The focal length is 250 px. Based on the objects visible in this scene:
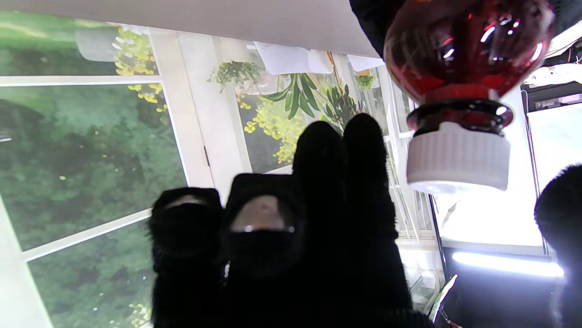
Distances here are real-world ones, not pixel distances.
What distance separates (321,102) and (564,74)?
81.04 inches

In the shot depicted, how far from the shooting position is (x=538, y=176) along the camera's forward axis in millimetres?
2635

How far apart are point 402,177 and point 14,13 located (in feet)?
3.857

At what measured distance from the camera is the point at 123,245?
0.365 metres

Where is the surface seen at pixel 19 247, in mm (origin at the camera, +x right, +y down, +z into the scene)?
(-335, 103, 293)

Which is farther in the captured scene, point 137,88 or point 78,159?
point 137,88

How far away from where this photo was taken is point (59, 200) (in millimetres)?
319

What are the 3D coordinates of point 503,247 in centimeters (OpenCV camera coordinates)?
(230.9, 95.9, 275.3)

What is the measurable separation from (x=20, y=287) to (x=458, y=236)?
11.704 feet

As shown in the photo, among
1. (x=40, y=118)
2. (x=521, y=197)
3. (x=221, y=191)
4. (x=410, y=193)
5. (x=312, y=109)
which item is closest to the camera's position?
(x=40, y=118)

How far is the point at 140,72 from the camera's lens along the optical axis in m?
0.393

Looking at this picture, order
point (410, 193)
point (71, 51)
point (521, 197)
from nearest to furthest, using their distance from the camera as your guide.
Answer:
point (71, 51)
point (410, 193)
point (521, 197)

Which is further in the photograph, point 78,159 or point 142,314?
point 142,314

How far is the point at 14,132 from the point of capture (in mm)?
294

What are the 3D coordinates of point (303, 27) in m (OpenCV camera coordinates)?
(0.013, -0.291, 0.537)

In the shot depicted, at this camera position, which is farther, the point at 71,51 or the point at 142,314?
the point at 142,314

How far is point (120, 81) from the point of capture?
0.373 m

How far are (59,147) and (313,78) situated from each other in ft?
1.856

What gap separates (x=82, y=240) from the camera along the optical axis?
13.09 inches

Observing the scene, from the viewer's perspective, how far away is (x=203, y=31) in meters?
0.446

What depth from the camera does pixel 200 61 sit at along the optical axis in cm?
45.8

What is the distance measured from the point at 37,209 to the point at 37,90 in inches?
5.88

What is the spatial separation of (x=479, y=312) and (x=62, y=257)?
11.288 feet
